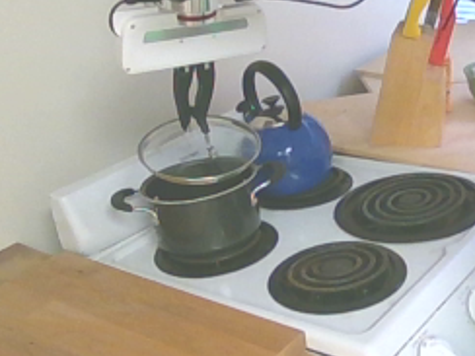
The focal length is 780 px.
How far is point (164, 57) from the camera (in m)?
0.989
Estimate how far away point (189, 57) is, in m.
1.006
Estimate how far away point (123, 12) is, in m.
0.948
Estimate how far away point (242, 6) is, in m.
0.999
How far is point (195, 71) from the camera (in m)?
1.032
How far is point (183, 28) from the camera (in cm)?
98.6
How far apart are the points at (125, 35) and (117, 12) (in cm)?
2.9
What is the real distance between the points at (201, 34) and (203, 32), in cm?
0.5
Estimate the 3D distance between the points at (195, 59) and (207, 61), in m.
0.022
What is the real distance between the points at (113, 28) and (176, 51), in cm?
8.3
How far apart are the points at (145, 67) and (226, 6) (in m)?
0.128
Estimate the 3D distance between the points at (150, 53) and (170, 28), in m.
0.040
